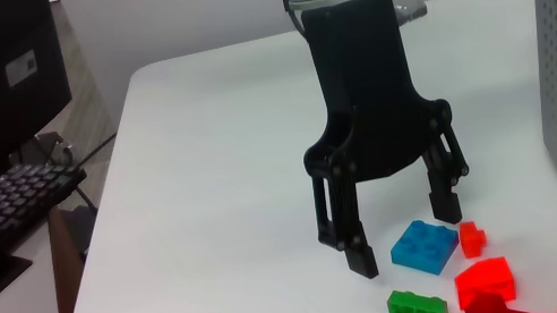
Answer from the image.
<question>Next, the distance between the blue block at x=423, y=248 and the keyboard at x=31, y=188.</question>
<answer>26.8 inches</answer>
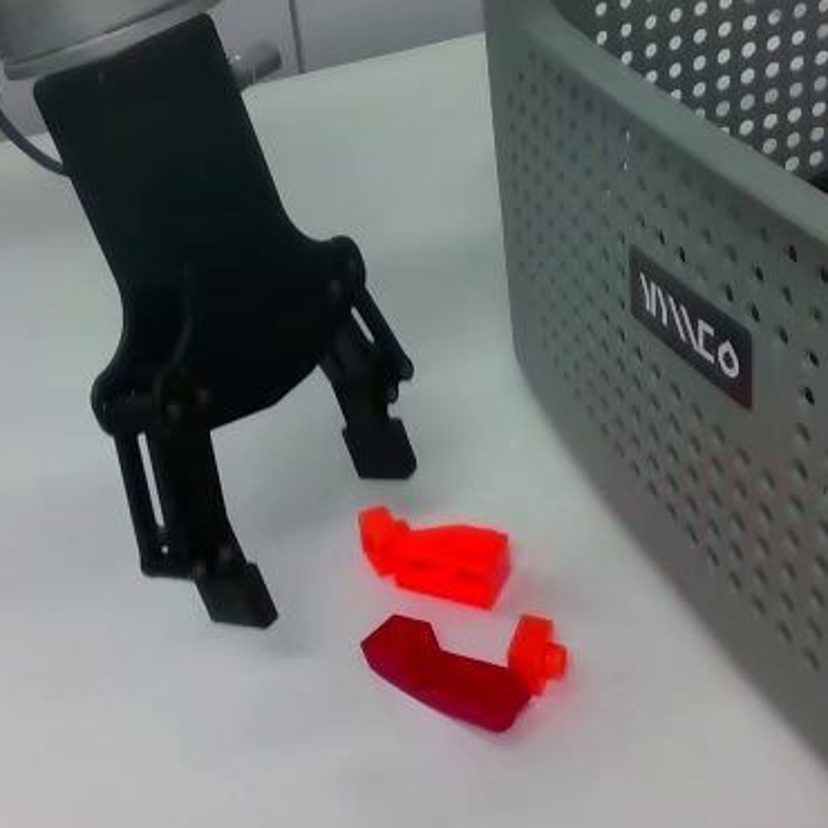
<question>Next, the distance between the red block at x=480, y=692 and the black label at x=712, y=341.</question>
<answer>4.7 inches</answer>
